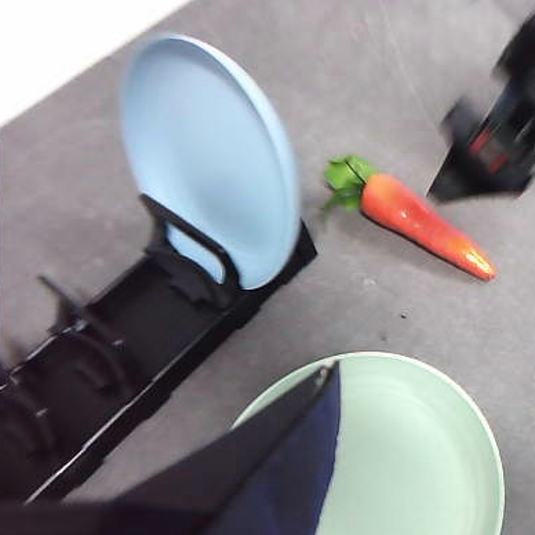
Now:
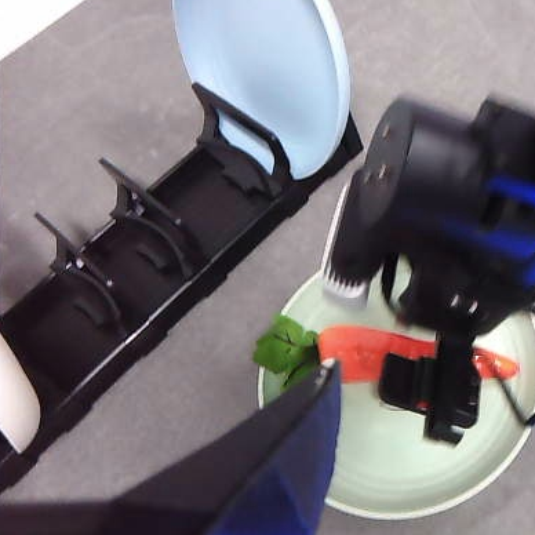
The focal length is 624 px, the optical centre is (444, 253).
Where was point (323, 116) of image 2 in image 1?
[273, 227]
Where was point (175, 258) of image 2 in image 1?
[115, 378]
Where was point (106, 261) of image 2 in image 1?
[42, 381]
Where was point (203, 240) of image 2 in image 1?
[147, 355]
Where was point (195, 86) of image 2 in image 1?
[141, 196]
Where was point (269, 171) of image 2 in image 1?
[218, 281]
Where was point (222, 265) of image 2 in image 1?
[166, 384]
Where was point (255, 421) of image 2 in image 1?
on the gripper
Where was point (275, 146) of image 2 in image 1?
[223, 258]
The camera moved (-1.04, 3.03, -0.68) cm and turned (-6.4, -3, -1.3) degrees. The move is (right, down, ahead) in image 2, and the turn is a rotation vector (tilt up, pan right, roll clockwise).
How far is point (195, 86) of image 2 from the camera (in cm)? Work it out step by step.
In image 1: (141, 196)
Lens distortion: small
With the camera's turn undone = (141, 196) rotated by (6.4, 3, 1.3) degrees = (178, 120)
Shift in y = 120 - 86 = 34 px
Pixels from centre = 120 - 253 = -133 px
Depth = (focal length × move down - pixels from centre × move ahead) / shift = (624 × 3.03 - (-133) × (-0.68)) / 34 = (1890.72 - 90.44) / 34 = 1800.28 / 34 = 52.9 cm
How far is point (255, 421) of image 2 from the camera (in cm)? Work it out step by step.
In image 1: it moves with the camera, so can't triangulate
Estimated depth ≈ 10.1 cm
